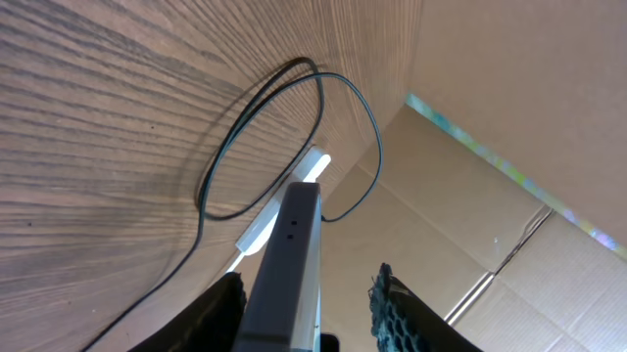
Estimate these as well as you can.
relative depth the spot at pixel (428, 274) wrt the spot at pixel (27, 291): 577 millimeters.
the spot at pixel (346, 318) → the spot at pixel (592, 186) length: 602 millimeters.
the spot at pixel (457, 210) range from camera: 794 millimeters.
front-most of the spot at pixel (121, 106), the spot at pixel (592, 186): The spot at pixel (121, 106).
camera depth of the spot at pixel (64, 251): 218 millimeters.
